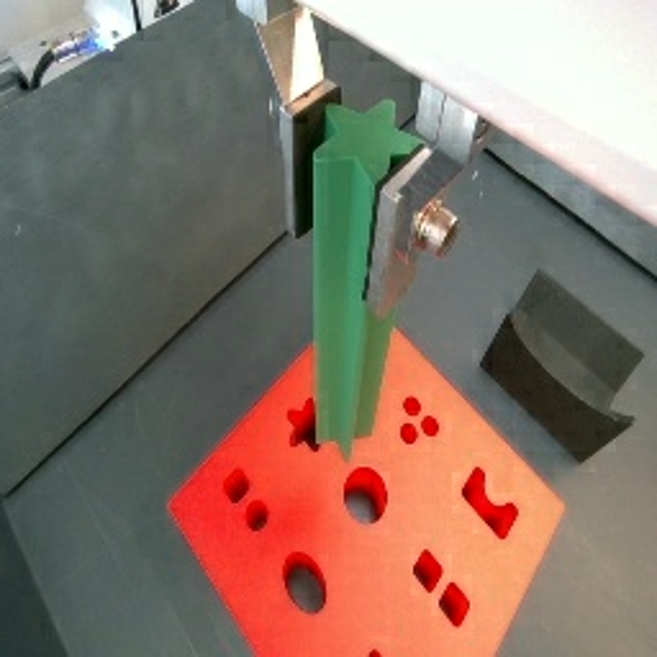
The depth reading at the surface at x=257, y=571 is 30 centimeters.
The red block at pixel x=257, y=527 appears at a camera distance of 34 centimeters.
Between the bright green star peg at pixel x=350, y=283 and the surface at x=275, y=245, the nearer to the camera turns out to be the bright green star peg at pixel x=350, y=283.
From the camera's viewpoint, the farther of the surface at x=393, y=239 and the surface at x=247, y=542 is the surface at x=247, y=542.
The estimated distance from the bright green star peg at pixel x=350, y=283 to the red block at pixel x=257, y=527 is 24 centimeters.
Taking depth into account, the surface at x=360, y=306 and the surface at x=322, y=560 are 20 centimeters apart.
